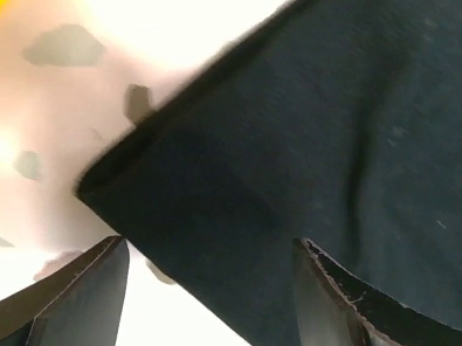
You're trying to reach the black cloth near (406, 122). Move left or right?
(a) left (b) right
(b) right
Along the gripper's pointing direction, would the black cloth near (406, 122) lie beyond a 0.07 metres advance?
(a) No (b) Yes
(a) No
